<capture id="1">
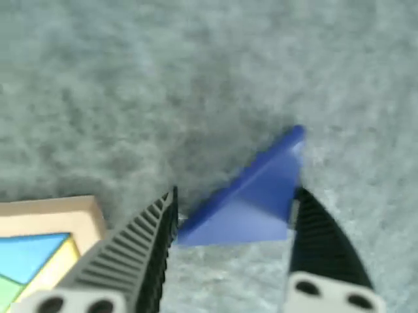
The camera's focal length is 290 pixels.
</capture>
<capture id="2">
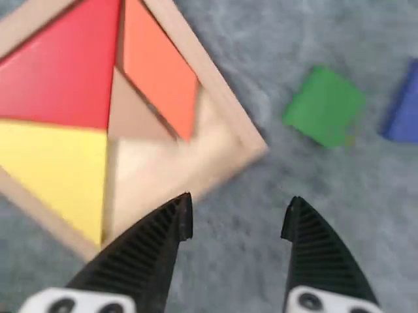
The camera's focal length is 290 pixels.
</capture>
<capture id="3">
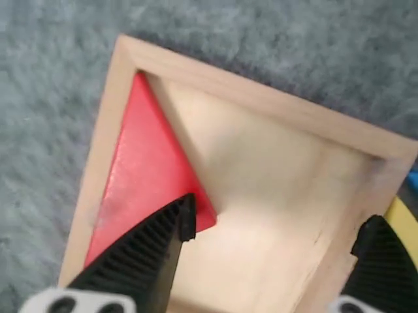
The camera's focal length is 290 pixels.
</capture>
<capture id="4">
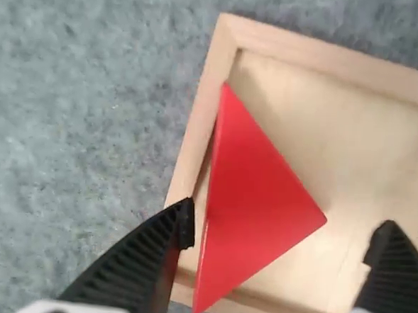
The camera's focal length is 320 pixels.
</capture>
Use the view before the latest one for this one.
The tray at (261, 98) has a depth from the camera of 4.4 inches.
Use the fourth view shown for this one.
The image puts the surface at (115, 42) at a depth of 5.1 inches.
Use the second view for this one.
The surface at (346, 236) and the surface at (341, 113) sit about 3.8 inches from each other.
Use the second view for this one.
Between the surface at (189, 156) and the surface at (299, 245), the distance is 3.4 inches.
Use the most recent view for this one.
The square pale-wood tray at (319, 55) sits 4.5 inches from the camera.
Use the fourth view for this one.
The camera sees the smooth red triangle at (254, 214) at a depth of 4.9 inches.
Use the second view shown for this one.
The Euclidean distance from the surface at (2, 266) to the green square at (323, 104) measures 8.0 inches.
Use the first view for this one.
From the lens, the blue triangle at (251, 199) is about 4.6 inches away.
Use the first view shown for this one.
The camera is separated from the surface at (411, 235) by 5.3 inches.
